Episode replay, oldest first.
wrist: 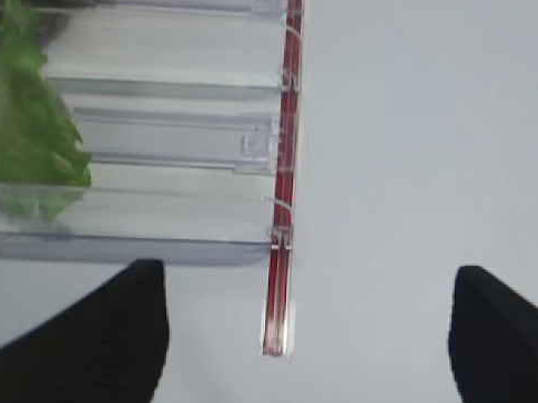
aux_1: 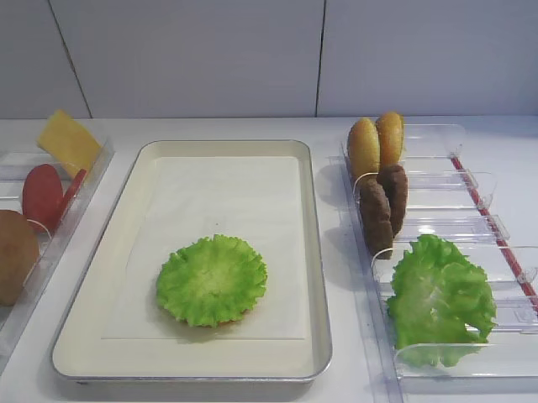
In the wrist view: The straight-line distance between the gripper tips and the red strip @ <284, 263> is 17.3 cm.
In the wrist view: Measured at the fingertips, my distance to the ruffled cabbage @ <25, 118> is 18.4 cm.
